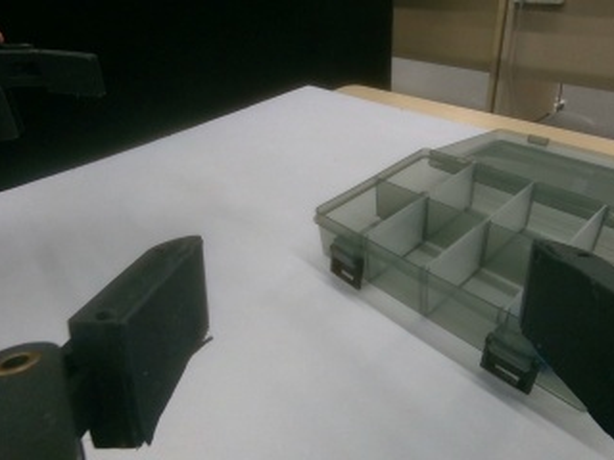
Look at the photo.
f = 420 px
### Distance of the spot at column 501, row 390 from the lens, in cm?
about 20.9 cm

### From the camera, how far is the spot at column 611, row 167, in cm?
about 35.8 cm

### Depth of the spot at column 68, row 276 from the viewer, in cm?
about 33.5 cm

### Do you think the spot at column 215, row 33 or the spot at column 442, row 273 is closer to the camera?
the spot at column 442, row 273

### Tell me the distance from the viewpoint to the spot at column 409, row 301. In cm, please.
about 25.7 cm

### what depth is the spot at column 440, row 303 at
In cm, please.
about 23.2 cm

